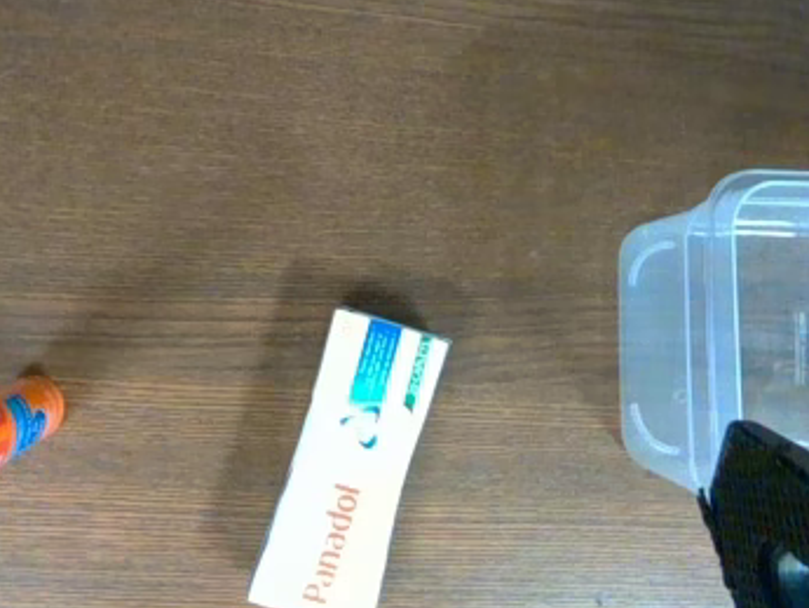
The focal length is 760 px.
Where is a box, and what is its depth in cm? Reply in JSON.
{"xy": [320, 569], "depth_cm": 30.0}
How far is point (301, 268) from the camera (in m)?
0.35
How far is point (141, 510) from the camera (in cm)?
32.3
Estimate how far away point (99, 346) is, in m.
0.33
